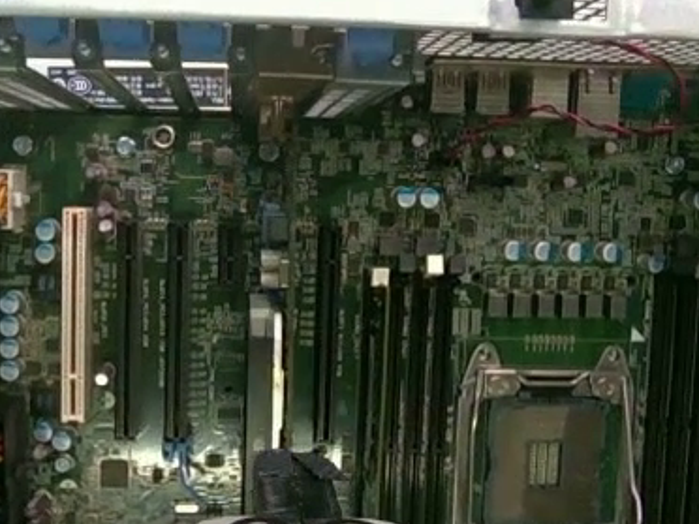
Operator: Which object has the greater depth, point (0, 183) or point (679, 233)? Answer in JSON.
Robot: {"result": "point (679, 233)"}
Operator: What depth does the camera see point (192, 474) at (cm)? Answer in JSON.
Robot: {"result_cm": 31}
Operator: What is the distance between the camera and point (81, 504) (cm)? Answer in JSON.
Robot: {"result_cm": 30}
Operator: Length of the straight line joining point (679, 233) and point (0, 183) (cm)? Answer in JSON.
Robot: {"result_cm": 28}
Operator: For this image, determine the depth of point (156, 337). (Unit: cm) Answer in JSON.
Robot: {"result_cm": 30}
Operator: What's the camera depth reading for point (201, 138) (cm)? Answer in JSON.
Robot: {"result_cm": 30}
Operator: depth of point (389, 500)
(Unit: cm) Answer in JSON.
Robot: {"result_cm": 32}
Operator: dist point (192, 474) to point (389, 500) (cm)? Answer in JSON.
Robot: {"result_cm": 8}
